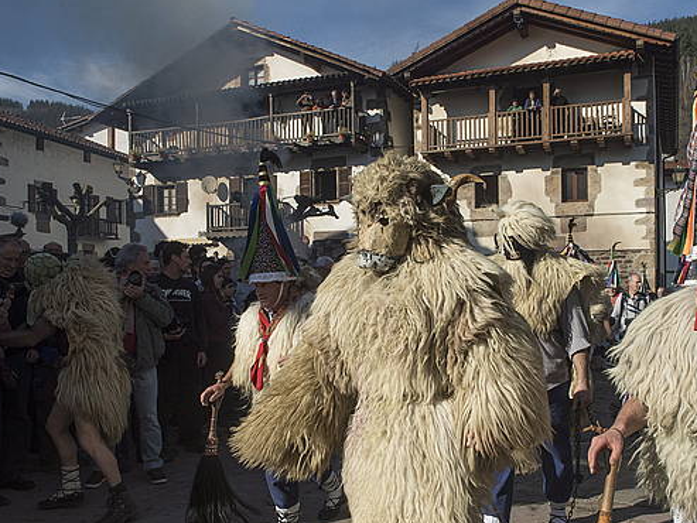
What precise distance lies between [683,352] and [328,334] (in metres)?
1.39

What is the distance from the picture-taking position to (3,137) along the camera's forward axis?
28709mm

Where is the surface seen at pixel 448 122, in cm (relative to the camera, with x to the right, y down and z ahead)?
(335, -464, 2275)

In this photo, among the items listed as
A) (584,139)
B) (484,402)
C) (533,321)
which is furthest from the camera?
(584,139)

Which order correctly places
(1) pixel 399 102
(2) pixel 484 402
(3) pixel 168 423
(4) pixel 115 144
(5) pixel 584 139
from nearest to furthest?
1. (2) pixel 484 402
2. (3) pixel 168 423
3. (5) pixel 584 139
4. (1) pixel 399 102
5. (4) pixel 115 144

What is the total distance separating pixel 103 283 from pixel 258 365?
1.83m

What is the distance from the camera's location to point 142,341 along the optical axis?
6.18m

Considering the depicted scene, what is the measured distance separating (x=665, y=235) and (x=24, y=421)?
20.6 meters

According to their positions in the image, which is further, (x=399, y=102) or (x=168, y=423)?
(x=399, y=102)

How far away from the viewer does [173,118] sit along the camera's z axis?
2504 cm

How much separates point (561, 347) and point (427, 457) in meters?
2.05

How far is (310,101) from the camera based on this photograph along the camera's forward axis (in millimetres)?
23827

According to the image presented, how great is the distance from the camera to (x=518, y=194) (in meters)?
21.9

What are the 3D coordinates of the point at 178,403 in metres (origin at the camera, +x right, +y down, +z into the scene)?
(-1.77, 1.49, 7.36)

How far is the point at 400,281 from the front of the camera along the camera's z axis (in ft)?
9.13

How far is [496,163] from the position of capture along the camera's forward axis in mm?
22262

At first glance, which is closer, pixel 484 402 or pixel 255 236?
pixel 484 402

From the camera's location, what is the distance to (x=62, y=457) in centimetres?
519

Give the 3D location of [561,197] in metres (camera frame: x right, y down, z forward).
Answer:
(6.84, -2.07, 21.60)

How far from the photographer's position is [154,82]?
24912mm

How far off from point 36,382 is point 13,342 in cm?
85

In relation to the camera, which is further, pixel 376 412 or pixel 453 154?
pixel 453 154

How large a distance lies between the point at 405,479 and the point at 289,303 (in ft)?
6.45
